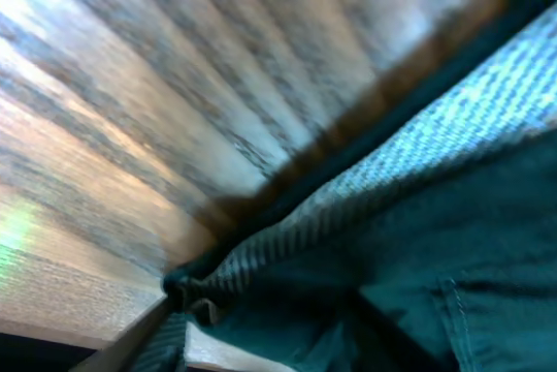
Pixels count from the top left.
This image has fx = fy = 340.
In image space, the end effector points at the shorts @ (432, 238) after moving up.
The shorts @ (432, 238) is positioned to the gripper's right.
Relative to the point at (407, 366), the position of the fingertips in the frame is higher.
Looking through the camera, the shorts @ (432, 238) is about 8 cm away.
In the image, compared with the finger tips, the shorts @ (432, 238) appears higher.
